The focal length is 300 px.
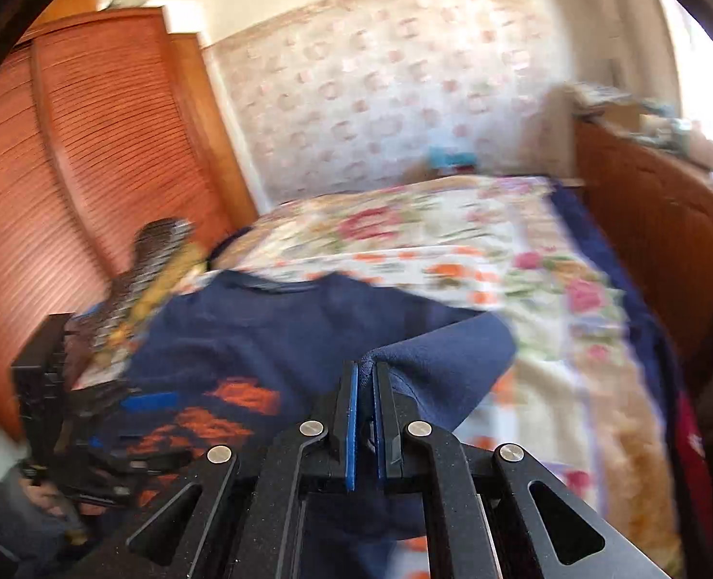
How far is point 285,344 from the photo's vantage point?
31.5 cm

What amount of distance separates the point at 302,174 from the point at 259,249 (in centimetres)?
123.6

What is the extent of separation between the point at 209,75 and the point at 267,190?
3.739 ft

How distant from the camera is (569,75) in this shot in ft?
3.828

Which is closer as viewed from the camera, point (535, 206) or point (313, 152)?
point (535, 206)

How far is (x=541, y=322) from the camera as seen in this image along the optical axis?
1.786ft

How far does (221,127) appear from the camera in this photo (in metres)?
1.865

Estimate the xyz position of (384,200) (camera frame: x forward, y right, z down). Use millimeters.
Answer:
(1301, 123, -399)

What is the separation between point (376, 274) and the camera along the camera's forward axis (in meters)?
0.376

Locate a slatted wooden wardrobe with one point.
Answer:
(76, 159)

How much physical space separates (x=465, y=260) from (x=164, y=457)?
376 millimetres

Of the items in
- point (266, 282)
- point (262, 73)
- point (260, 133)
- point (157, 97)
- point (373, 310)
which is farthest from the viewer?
point (260, 133)

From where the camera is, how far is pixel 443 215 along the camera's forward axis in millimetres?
1046

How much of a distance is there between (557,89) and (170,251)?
7.168ft

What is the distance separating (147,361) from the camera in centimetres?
32.9

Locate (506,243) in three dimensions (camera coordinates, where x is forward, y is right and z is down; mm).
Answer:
(802, 446, -137)

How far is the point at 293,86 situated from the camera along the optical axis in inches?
68.14

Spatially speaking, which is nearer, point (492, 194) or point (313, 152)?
point (492, 194)
